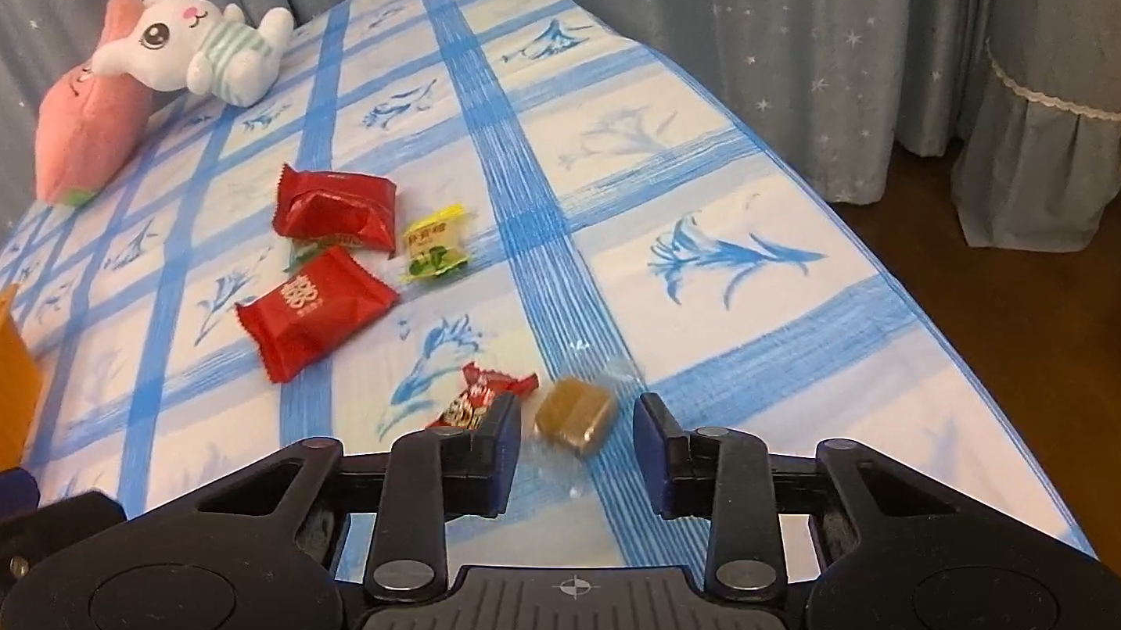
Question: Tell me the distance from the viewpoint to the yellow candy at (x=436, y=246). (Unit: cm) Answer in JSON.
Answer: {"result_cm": 24.9}

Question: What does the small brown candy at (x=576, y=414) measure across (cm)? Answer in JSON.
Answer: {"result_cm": 2.2}

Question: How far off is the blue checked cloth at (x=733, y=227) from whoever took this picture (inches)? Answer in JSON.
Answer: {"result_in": 8.9}

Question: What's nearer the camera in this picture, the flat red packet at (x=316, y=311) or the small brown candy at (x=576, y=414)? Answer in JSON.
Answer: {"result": "small brown candy"}

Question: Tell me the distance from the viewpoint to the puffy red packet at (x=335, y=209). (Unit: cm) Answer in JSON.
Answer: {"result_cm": 25.9}

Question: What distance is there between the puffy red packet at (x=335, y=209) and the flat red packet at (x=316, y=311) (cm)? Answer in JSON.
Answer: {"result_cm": 5.6}

